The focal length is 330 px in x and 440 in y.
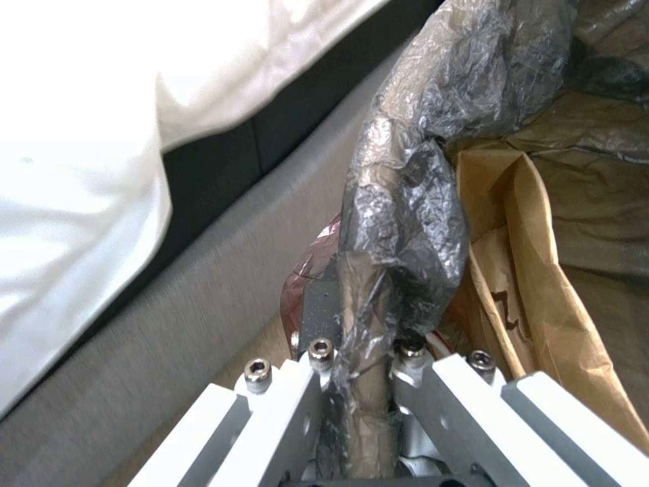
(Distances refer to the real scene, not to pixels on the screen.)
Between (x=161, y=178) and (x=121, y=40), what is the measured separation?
88mm

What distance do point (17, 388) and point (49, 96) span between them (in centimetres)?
17.7

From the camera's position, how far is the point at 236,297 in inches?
22.36

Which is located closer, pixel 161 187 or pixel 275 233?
pixel 161 187

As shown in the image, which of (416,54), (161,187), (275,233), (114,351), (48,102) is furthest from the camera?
(275,233)

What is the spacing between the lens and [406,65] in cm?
11.6

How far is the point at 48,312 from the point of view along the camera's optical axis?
0.267m

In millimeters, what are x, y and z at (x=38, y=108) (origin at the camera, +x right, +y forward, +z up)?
(-197, 225, 71)

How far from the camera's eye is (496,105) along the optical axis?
4.89 inches

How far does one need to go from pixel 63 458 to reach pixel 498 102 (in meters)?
0.529

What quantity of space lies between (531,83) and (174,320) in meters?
0.464

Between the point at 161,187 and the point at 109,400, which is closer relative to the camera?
the point at 161,187

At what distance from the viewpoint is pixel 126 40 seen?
268 millimetres

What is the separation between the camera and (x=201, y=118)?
346mm

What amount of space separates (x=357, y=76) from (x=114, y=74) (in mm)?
516

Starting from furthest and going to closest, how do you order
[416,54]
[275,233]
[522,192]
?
[275,233] > [522,192] > [416,54]

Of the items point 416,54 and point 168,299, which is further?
point 168,299

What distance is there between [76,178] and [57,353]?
0.121 metres

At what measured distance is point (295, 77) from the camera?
521 mm

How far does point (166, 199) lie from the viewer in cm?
31.1

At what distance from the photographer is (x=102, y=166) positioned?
25.5 cm

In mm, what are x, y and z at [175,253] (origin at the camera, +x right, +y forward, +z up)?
(-197, 437, -9)

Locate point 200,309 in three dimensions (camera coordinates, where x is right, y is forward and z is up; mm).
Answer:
(-188, 502, -73)
